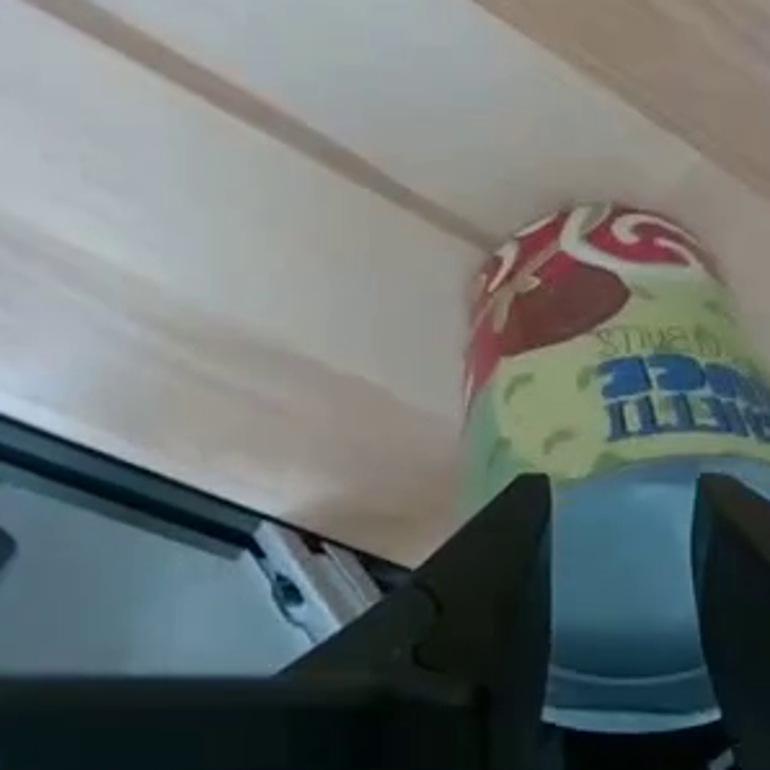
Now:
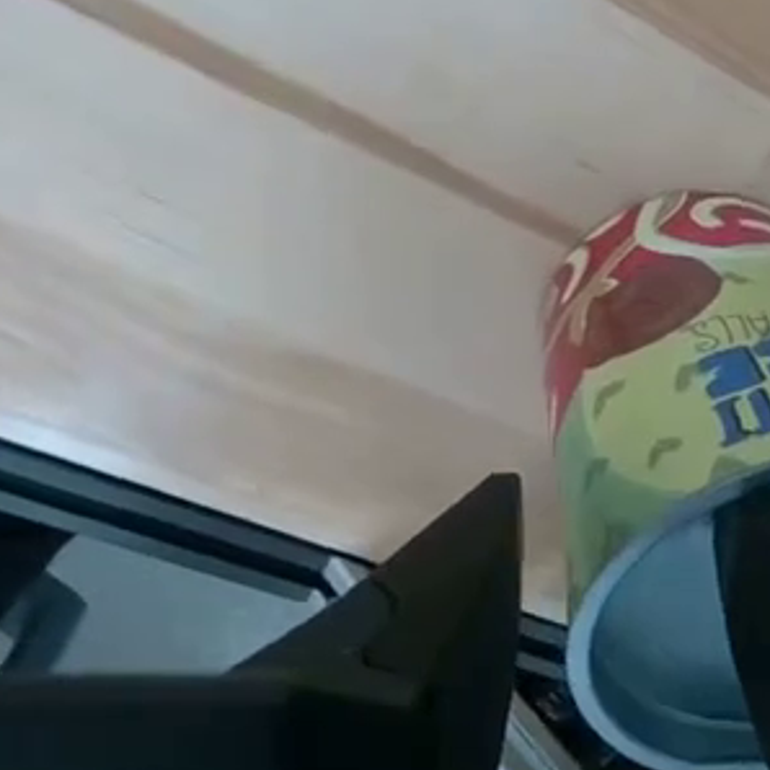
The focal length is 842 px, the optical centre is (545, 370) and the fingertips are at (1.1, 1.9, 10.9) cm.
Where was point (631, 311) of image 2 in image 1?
[548, 311]
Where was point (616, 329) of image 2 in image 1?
[532, 325]
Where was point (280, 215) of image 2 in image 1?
[230, 212]
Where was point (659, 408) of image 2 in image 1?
[560, 402]
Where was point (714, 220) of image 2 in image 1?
[632, 236]
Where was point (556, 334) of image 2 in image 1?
[480, 319]
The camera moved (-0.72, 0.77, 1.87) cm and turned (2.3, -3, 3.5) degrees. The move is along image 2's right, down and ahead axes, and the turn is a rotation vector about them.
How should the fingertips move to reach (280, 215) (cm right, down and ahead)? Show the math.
Match in image 1: (230, 212)
Lens distortion: small
With the camera's turn undone = (230, 212) rotated by (-2.3, 3, -3.5) degrees = (273, 267)
Shift in y = 267 - 215 = 52 px
Pixels from centre = 267 - 370 = -103 px
Depth = (focal length * move down - pixels from centre * move ahead) / shift = (842 * 0.77 - (-103) * 1.87) / 52 = (648.34 - (-192.61)) / 52 = 840.95 / 52 = 16.2 cm
Right of the camera = (x - centre x) * depth / focal length = (280 - 545) * 16.2 / 842 = -5.1 cm
Down from the camera = (y - centre y) * depth / focal length = (215 - 370) * 16.2 / 842 = -3.0 cm
From the fingertips = (right, down, depth) - fingertips = (-5.1, -3.0, 16.2) - (1.1, 1.9, 10.9) = (-6.2, -4.9, 5.3) cm
Would the fingertips close on that exact spot? no
